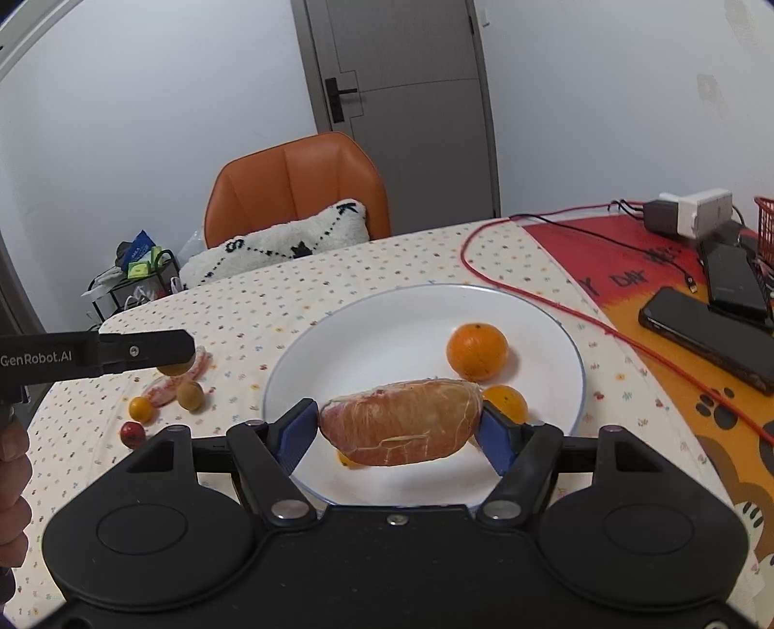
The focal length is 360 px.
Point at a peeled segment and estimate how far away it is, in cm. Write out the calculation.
Location: (417, 420)
Endpoints: (322, 434), (481, 412)
Apparent size = √((481 − 322)² + (434 − 412)²) = 161 px
Actual size ≈ 5.7 cm
Depth = focal length × actual size ÷ apparent size = 360 × 5.7 ÷ 161 = 12.7 cm
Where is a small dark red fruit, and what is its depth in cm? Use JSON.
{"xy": [133, 433], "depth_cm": 23.7}
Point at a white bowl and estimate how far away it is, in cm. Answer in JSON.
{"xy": [385, 337], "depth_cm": 29.7}
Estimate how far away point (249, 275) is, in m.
0.51
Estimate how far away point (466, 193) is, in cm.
185.5
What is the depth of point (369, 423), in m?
0.12
